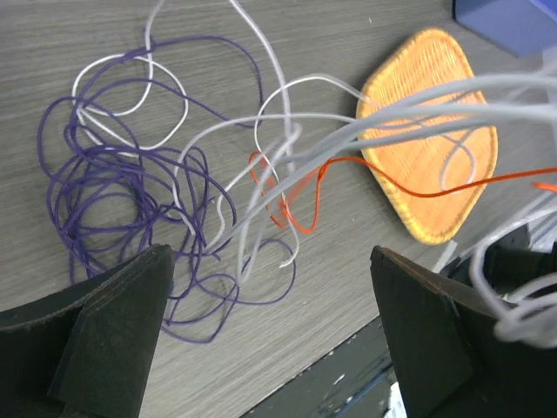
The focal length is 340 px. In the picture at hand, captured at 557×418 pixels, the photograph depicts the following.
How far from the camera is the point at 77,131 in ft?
0.705

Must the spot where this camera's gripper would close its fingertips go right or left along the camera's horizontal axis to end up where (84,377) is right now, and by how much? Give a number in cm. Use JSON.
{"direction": "left", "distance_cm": 4.3}

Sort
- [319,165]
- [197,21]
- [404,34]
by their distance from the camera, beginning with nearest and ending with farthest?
[197,21] → [319,165] → [404,34]

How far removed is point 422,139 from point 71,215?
1.122 feet

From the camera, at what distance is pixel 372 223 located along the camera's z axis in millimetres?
348

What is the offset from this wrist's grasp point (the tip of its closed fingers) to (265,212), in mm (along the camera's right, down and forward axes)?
(-8, -17, 136)

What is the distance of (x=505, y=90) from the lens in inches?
18.85

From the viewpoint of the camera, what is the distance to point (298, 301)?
303 millimetres

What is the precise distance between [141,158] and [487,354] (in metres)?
0.224

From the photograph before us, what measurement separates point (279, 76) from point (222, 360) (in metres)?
0.238

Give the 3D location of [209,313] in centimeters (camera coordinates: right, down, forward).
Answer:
(-5.3, 7.7, 25.6)

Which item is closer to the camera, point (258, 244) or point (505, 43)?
point (258, 244)

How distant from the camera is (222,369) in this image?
26.7 centimetres

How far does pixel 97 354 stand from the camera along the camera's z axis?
85mm

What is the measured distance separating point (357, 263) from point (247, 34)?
22.9 cm

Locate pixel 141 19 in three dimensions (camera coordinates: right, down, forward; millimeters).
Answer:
(-95, -132, 233)

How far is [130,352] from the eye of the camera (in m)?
0.105

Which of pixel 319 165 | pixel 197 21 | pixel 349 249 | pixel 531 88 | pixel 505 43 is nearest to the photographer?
pixel 197 21

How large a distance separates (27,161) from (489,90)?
1.692 ft

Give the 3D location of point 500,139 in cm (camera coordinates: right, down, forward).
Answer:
(31.1, -10.0, 47.5)

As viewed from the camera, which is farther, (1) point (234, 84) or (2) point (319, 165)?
(2) point (319, 165)

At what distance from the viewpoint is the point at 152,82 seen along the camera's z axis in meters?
0.238

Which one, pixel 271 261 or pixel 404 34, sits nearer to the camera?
pixel 271 261

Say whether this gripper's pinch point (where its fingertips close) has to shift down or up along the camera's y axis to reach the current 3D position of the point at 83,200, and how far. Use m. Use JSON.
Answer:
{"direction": "up", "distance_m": 0.025}

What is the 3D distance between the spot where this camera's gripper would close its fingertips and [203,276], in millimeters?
126

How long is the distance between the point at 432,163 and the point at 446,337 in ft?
1.117

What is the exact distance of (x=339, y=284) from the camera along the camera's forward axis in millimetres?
327
